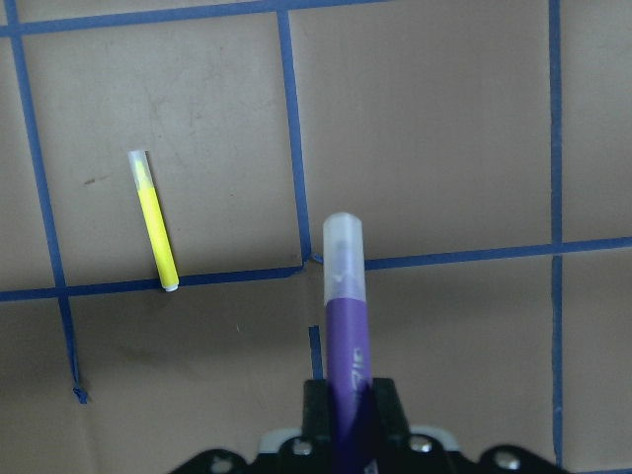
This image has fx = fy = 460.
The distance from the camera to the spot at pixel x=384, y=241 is 43.3 centimeters.
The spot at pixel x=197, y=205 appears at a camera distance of 42.7 centimeters.
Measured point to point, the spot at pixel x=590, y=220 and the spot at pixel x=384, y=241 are 19.5 centimeters apart.
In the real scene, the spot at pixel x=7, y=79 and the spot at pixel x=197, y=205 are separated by 20.2 centimeters, point to point.
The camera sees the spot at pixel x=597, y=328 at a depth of 44.9 centimeters.
